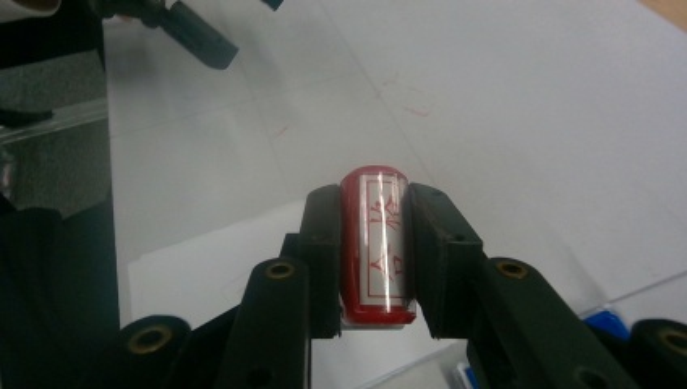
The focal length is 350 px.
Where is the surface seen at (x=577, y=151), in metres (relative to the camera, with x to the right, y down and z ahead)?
(0.166, -0.030, 0.248)

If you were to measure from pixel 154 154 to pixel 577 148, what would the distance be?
0.974 ft

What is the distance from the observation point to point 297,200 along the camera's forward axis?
0.224m

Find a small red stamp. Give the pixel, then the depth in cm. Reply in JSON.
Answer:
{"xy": [376, 243], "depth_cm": 9.2}

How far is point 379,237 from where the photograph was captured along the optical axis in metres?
0.092

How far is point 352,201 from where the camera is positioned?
0.098m

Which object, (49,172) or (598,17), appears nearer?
(598,17)

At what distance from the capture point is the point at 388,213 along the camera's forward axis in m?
0.095

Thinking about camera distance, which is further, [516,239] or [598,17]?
[598,17]

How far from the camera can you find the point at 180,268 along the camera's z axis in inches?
7.74

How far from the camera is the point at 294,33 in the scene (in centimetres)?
31.2

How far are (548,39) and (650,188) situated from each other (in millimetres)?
160

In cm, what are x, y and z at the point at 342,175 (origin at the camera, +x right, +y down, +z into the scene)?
(0.0, -1.2, 23.5)

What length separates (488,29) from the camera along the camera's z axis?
0.320 m

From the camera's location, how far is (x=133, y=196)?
0.223 m

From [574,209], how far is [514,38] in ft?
0.580

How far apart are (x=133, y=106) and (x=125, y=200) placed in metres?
0.084

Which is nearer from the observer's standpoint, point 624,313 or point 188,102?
point 624,313
